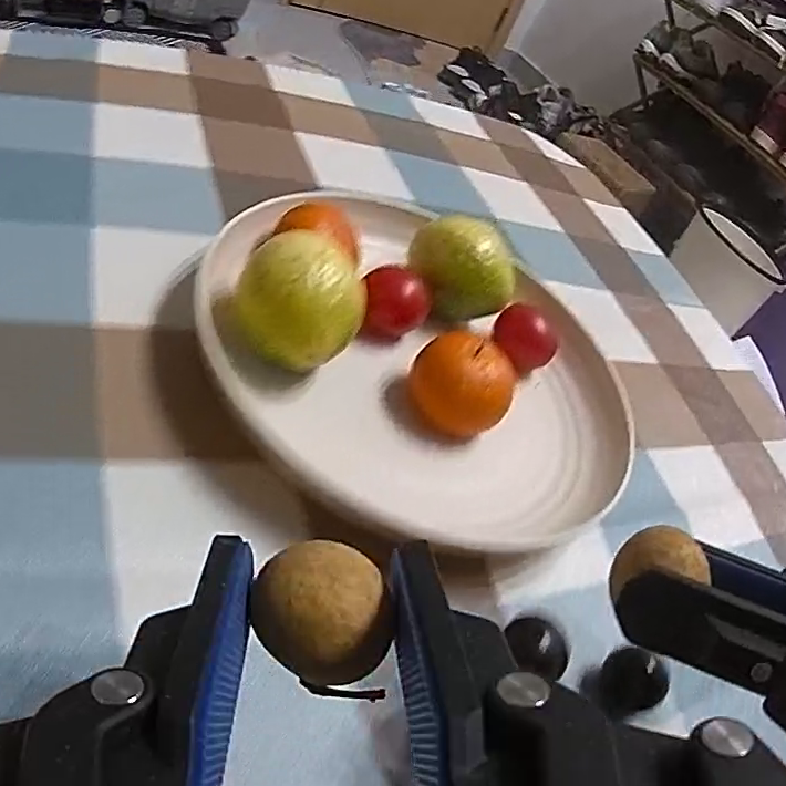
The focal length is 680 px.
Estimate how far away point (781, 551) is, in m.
0.31
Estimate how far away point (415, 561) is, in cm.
11.4
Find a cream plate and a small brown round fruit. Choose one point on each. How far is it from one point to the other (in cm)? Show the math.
Cream plate: pixel (518, 487), depth ≈ 26.4 cm
Small brown round fruit: pixel (321, 611), depth ≈ 11.0 cm
Offset in the image plane ≈ 7.9 cm
Depth offset = 26.4 - 11.0 = 15.4 cm
Distance = √(offset in the image plane² + depth offset²) = √(7.9² + 15.4²) = 17.3 cm
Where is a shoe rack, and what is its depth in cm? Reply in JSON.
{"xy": [784, 55], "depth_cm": 112.3}
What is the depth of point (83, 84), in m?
0.38
